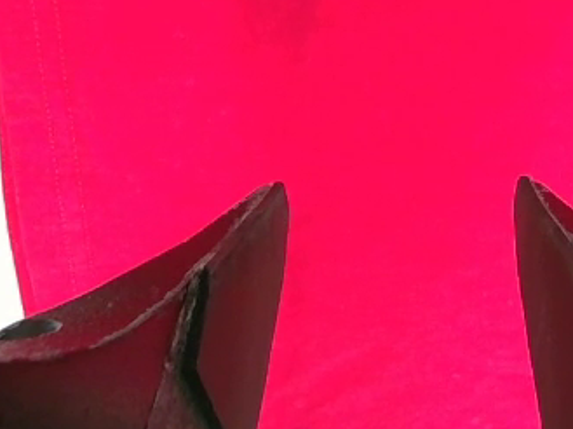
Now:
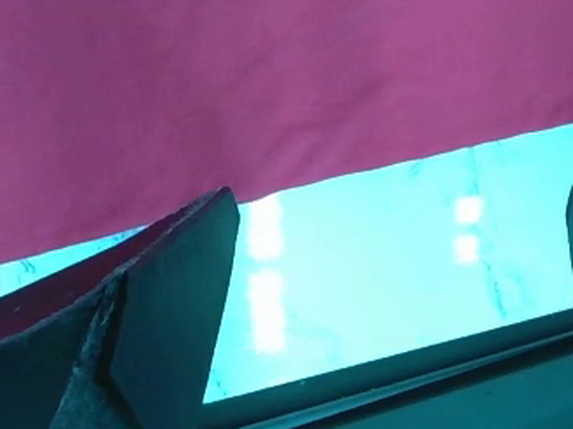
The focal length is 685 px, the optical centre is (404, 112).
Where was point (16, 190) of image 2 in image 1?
hidden
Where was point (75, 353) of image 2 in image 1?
on the gripper
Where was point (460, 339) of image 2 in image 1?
out of view
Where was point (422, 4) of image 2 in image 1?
out of view
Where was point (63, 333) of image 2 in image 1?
on the gripper
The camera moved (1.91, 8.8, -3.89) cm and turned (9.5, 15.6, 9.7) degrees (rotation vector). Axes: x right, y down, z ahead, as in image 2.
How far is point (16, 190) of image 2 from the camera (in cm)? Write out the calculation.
Same point in image 1: hidden, so can't triangulate
Depth by eye ≈ 25.6 cm
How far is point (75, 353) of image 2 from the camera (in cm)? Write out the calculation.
Same point in image 1: it moves with the camera, so can't triangulate
Depth by eye ≈ 7.7 cm
